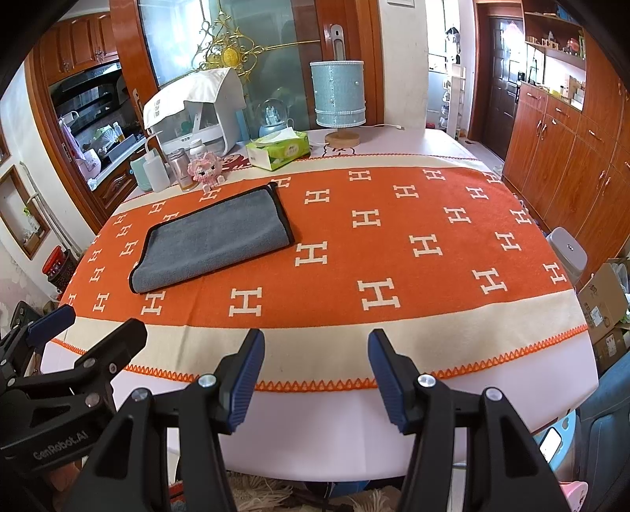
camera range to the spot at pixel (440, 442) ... 5 cm
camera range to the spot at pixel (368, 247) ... 35 cm
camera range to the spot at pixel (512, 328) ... 23 cm
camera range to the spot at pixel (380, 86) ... 60 cm
